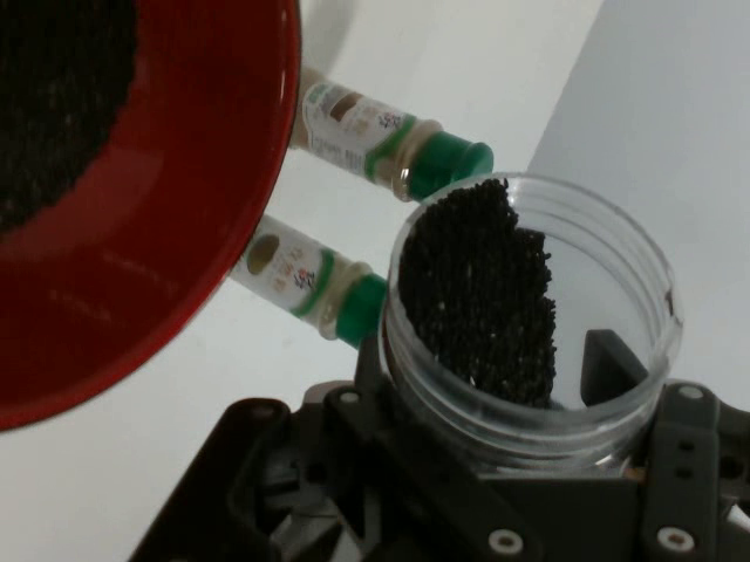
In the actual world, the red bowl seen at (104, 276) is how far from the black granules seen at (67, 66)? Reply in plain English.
0.066 meters or so.
